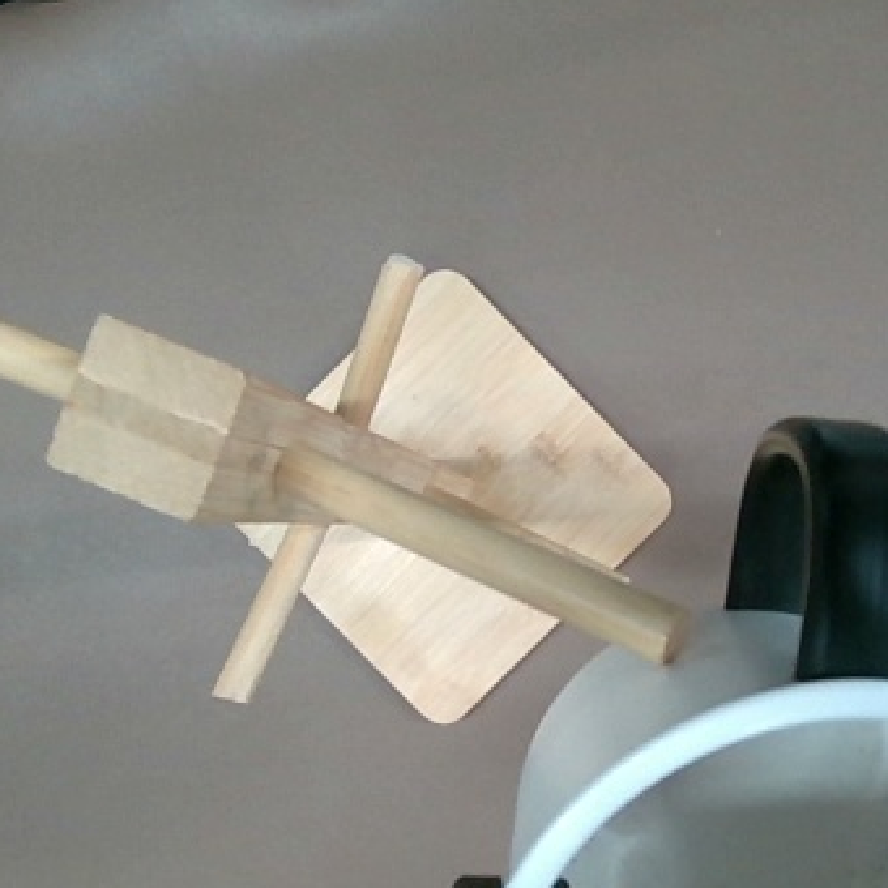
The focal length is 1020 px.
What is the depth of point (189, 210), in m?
0.48
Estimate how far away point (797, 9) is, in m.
0.48
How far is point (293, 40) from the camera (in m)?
0.48
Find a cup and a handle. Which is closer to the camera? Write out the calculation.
Cup: pixel (795, 831), depth: about 20.2 cm
Handle: pixel (834, 523), depth: about 12.3 cm
Compare the depths: 12.3 < 20.2
Closer: handle
